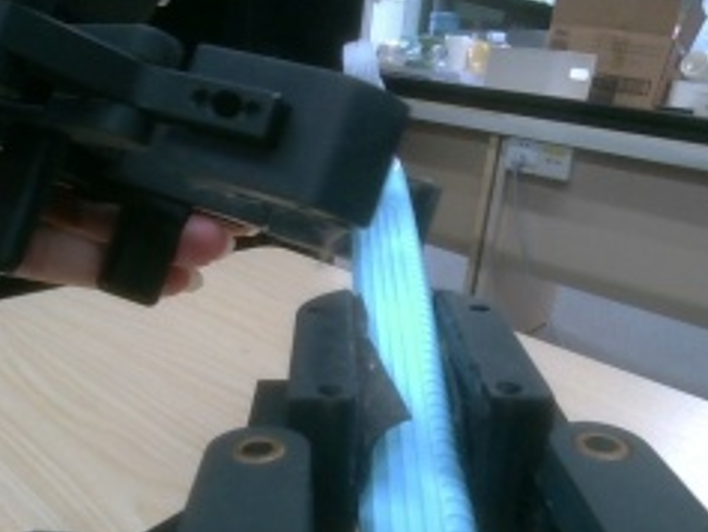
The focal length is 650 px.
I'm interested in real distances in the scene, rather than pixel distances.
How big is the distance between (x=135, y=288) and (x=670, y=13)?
1886 millimetres

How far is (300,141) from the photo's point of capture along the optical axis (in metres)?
0.115

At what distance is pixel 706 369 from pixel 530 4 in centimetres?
352.3

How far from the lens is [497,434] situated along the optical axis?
6.9cm

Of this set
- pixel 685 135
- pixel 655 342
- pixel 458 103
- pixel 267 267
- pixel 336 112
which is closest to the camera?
pixel 336 112

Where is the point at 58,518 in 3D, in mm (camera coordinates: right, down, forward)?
(-132, 113, 280)

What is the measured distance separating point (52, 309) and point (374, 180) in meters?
0.435

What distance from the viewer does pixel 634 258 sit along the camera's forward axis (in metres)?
1.521

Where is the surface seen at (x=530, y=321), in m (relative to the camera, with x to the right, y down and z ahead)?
(0.461, 0.147, 1.716)

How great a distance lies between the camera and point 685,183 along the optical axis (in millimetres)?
1426

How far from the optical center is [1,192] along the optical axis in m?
0.147

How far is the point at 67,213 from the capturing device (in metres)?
0.185

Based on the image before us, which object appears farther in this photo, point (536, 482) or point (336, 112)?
point (336, 112)

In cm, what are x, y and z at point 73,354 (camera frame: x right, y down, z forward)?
(-18.6, 5.9, 42.2)

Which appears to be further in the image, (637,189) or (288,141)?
(637,189)

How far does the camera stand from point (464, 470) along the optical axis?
73mm

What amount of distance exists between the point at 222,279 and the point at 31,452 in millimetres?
276

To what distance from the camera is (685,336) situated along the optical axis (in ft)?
5.420

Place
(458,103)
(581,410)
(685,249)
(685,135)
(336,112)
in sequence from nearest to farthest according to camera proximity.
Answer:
(336,112) < (581,410) < (685,135) < (458,103) < (685,249)

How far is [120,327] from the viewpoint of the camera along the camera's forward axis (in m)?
0.467

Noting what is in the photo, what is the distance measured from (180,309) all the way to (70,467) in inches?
8.13

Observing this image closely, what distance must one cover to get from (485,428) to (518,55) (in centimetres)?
167.6

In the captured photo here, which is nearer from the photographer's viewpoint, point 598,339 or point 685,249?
point 685,249
